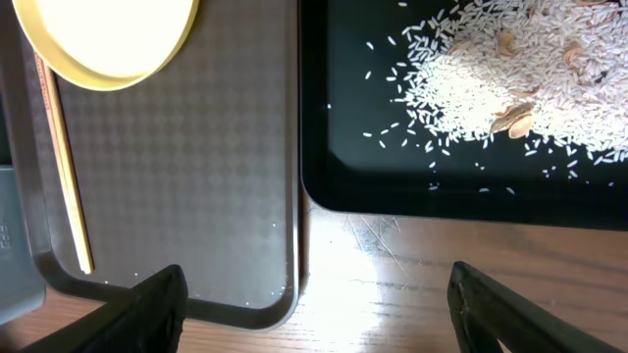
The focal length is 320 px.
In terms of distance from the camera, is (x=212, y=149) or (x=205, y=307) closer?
(x=212, y=149)

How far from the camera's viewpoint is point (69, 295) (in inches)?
13.37

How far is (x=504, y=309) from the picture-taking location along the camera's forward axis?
0.070 m

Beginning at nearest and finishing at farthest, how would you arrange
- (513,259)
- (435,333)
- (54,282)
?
(513,259)
(435,333)
(54,282)

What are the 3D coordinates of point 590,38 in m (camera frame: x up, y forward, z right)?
(0.083, 0.193, 0.171)

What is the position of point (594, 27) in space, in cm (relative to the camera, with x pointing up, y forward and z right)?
(8.9, 19.2, 17.2)

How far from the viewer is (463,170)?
22.7cm

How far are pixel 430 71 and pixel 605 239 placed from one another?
0.546ft

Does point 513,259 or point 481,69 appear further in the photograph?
point 513,259

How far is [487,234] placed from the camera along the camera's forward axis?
234mm

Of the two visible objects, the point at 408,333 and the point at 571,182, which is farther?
the point at 408,333

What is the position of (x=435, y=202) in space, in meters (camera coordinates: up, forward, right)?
(-0.020, 0.228, 0.089)

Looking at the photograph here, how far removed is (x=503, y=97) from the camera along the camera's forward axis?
8.27 inches

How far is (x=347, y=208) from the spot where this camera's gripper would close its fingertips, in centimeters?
12.6

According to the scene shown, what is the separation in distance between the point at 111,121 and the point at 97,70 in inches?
1.84

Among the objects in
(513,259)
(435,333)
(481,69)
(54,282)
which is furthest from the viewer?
(54,282)

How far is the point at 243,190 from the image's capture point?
275mm

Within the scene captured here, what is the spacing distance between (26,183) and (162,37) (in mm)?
220

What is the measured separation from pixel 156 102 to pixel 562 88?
308 mm

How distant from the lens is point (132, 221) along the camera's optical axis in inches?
12.29

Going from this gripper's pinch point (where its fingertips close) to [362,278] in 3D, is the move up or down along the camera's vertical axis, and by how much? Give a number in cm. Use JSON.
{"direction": "down", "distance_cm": 5.2}

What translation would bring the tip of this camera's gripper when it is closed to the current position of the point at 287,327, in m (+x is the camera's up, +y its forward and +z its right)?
(-0.106, 0.196, -0.022)

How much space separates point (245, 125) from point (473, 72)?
173 mm

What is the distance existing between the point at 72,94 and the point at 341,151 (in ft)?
0.875

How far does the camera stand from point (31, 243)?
339 mm

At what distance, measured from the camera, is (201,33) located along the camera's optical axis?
26.0 centimetres

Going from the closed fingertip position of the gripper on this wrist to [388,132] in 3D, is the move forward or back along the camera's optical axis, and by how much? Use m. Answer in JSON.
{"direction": "forward", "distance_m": 0.141}
